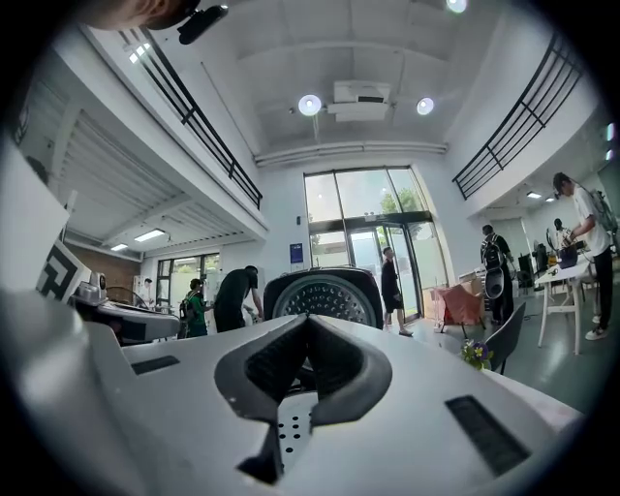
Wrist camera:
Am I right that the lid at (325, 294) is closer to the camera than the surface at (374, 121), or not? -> yep
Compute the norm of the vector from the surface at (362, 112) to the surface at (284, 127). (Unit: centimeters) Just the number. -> 228.0
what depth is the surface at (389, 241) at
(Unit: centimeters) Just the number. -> 344.0
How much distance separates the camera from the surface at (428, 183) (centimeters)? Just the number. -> 340.5
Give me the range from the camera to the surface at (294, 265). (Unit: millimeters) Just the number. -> 3266
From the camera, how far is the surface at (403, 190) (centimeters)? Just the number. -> 378.3
